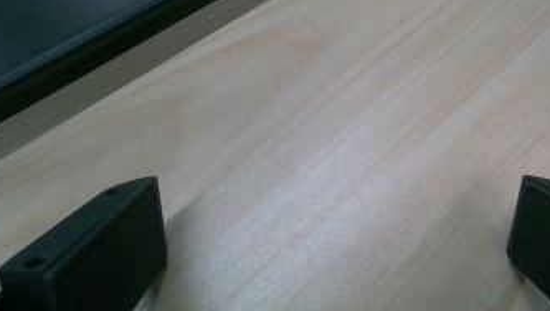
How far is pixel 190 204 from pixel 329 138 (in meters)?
0.062

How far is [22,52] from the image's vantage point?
0.159 m

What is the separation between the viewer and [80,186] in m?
0.150

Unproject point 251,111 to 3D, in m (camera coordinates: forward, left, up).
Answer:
(0.157, 0.010, 0.019)

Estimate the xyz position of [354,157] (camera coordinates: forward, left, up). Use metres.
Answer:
(0.144, -0.032, -0.001)

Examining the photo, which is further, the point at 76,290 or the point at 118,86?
the point at 118,86

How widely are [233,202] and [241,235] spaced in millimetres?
14

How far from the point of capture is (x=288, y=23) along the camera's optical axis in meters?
0.172

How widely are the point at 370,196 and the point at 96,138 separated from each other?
117 millimetres

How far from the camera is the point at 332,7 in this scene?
0.173 m

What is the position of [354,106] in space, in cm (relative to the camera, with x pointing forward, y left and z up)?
(15.4, -3.4, 2.1)

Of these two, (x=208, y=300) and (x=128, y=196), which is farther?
(x=208, y=300)

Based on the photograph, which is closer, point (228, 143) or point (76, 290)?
point (76, 290)

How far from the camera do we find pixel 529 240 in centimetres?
8.6

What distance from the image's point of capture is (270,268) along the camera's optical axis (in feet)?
0.427

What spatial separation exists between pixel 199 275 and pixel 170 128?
0.064 meters

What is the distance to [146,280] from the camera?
0.309ft

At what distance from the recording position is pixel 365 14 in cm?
17.0

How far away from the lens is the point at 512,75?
153mm

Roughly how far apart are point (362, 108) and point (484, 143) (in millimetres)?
52

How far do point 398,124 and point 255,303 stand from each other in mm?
91
